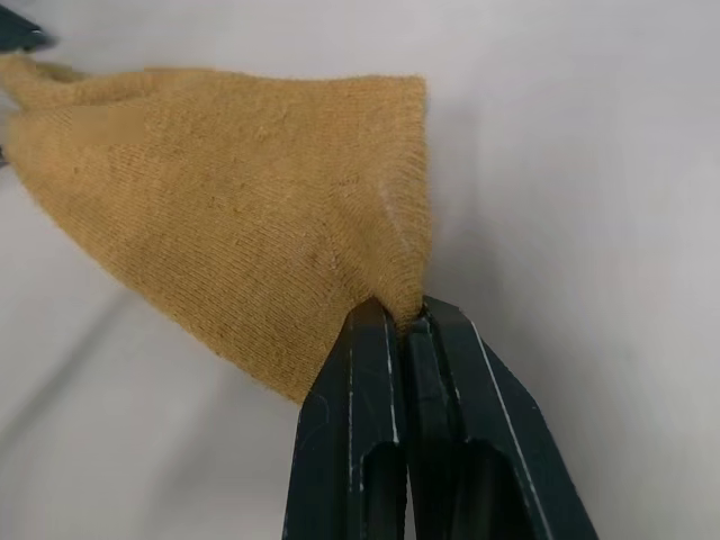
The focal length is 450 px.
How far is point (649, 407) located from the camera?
0.086m

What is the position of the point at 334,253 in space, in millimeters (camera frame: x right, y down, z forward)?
(-4, -4, 98)

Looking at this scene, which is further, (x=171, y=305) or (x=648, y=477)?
(x=171, y=305)

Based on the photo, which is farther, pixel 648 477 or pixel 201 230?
pixel 201 230

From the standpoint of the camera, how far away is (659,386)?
0.287ft

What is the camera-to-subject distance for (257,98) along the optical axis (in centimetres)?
12.7

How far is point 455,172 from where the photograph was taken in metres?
0.115

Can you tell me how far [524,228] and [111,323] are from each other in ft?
0.343

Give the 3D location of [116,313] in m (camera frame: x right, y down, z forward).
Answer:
(-0.060, 0.011, 0.110)

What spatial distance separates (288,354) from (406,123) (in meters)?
0.063

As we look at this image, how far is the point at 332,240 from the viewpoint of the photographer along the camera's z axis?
10.0cm

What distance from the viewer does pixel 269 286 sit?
0.100 metres

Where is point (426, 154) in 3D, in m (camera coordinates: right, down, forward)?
(0.018, -0.028, 0.108)

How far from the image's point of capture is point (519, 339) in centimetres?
9.4

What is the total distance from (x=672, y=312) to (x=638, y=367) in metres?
0.016

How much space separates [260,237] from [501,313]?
57 millimetres

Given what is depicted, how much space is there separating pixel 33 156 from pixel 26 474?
8.7 centimetres

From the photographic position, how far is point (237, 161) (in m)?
0.117

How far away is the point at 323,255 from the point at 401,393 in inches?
1.72

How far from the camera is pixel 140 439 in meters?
0.098
